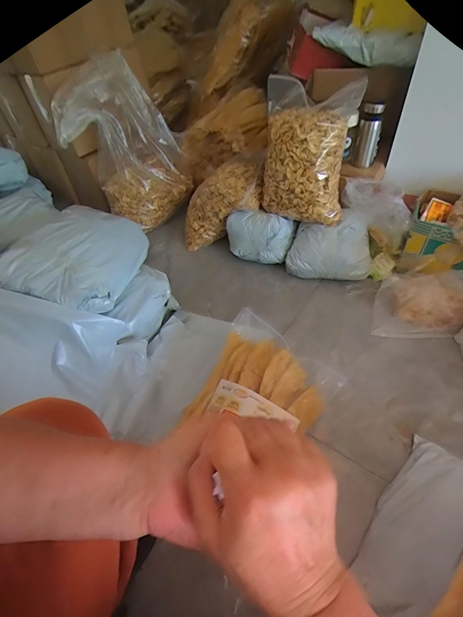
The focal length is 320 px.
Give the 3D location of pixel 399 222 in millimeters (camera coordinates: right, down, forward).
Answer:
(501, -256, 958)

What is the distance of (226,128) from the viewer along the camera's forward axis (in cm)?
121.5

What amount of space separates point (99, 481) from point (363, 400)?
28.58 inches

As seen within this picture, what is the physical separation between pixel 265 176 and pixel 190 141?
42.1 centimetres

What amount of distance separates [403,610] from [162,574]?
1.407ft

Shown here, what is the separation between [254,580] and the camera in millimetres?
184

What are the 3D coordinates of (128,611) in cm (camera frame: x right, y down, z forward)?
(-19.0, 56.3, 59.6)

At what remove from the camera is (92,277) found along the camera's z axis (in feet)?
2.471

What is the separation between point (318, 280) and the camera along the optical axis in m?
1.087

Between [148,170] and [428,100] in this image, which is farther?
[148,170]

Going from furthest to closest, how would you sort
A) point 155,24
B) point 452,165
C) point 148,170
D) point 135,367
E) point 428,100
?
1. point 155,24
2. point 148,170
3. point 452,165
4. point 428,100
5. point 135,367

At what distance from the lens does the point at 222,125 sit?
124.2cm

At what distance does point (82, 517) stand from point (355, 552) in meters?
0.590

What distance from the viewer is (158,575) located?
2.075 ft

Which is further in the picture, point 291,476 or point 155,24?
point 155,24

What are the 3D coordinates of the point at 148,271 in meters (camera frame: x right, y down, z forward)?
(-0.249, -0.110, 0.967)

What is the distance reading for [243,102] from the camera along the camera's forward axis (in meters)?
1.266

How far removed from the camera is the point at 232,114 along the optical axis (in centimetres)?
124.6

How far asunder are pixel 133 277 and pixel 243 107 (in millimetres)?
856

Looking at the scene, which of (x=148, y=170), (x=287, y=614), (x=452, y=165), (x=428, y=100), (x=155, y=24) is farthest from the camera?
(x=155, y=24)

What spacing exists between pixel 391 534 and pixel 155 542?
45.4 cm

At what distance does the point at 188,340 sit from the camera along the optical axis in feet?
3.104

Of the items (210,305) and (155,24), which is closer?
(210,305)
